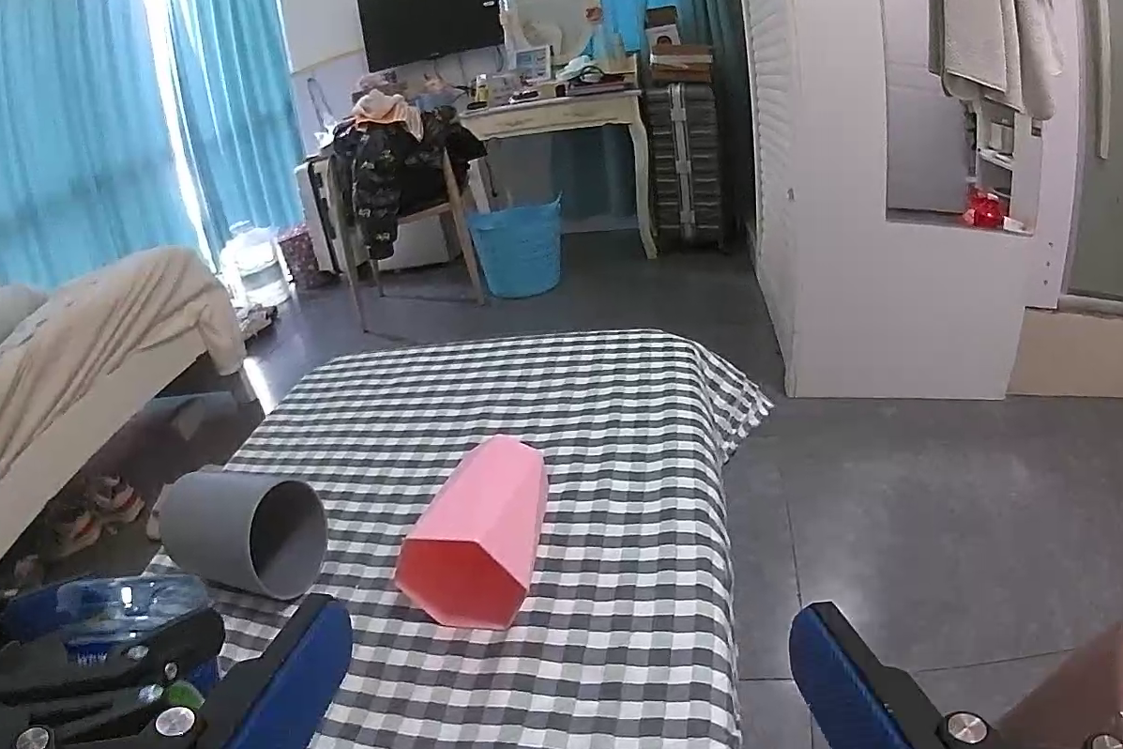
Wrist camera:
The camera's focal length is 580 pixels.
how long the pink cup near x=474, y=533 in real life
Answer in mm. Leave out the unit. 108
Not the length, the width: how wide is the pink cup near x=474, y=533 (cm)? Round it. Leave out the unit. 6
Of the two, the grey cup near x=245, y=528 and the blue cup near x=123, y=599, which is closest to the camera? blue cup
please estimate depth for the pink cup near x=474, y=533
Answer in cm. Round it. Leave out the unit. 25
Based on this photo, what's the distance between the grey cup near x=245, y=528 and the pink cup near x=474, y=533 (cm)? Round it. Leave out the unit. 13
